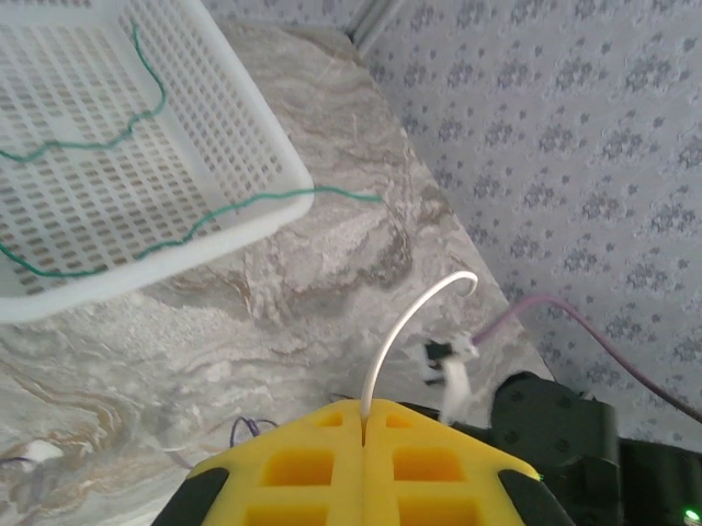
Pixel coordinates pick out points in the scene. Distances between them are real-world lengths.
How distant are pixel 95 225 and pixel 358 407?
14.18 inches

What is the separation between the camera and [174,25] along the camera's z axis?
41.2 cm

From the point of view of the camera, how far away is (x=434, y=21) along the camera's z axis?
2.254 feet

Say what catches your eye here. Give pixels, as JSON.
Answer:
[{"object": "pale cable", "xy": [405, 319]}, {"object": "green cable", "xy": [93, 146]}]

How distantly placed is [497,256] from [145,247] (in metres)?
0.56

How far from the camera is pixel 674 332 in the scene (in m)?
0.58

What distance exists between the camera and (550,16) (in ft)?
1.89

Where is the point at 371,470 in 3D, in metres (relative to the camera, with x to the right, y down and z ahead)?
(0.002, 0.031, 0.063)

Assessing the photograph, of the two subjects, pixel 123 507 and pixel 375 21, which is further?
pixel 375 21

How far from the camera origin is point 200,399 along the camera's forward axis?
0.36m

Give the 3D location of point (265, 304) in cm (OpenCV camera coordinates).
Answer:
(-9.0, 4.0, 42.9)

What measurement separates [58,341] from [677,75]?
2.267 ft

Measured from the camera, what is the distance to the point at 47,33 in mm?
412

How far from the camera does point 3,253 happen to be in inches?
12.44

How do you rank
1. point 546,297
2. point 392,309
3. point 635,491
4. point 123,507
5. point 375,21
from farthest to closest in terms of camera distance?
point 375,21, point 546,297, point 392,309, point 123,507, point 635,491

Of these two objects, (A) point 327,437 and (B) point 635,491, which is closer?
(A) point 327,437

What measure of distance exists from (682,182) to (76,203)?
0.67 meters

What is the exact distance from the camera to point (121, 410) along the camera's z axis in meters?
0.32
